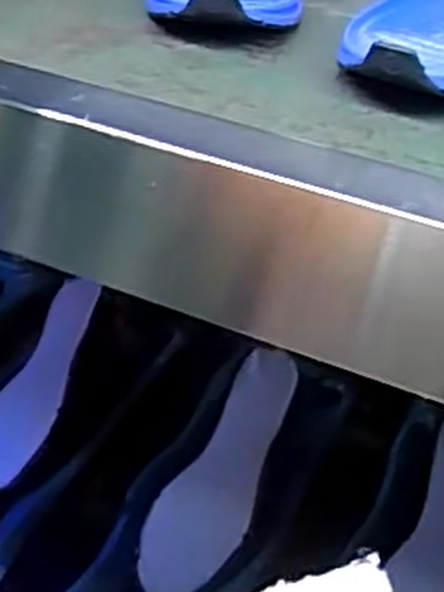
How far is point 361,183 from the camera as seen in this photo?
41.6 cm

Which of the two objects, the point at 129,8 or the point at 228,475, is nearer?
the point at 129,8

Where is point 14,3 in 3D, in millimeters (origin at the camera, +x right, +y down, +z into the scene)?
(-136, -192, 600)

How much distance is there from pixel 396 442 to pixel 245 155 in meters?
0.59

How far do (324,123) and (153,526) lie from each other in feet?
1.55

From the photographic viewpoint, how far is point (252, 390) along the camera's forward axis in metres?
0.88

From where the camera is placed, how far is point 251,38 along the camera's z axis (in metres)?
0.56

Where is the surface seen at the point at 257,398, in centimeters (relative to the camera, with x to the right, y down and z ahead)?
(3.3, 9.2, 87.5)

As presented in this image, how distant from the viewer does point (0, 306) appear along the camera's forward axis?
110.0cm

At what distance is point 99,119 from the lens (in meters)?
0.44

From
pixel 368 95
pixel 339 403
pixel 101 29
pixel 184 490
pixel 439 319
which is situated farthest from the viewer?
pixel 339 403

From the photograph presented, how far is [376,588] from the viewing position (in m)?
0.33

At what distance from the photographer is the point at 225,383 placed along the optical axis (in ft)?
3.05

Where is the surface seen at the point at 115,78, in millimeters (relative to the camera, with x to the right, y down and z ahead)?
(-58, -117, 498)

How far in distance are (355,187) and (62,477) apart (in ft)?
1.85

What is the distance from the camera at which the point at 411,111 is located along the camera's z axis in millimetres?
489

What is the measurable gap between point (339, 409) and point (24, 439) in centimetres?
32.2

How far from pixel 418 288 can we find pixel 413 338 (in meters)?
0.04

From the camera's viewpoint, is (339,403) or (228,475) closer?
(228,475)

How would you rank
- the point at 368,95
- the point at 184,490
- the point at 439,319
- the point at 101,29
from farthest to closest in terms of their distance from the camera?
the point at 184,490
the point at 439,319
the point at 101,29
the point at 368,95

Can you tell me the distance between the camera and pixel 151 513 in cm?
83.3

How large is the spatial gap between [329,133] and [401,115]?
0.161ft

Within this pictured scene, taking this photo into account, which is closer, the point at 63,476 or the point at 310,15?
the point at 310,15
